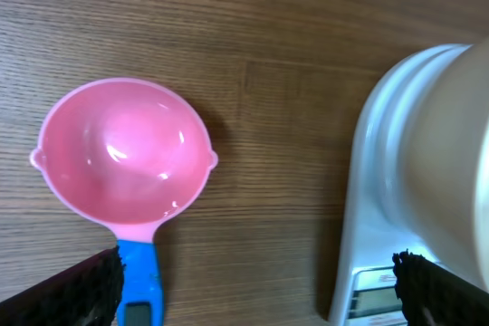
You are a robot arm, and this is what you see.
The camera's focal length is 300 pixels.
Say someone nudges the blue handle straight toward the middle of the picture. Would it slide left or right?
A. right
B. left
A. right
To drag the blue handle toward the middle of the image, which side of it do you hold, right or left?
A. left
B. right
B. right
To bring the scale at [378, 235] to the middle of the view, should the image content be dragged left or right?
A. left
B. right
A. left
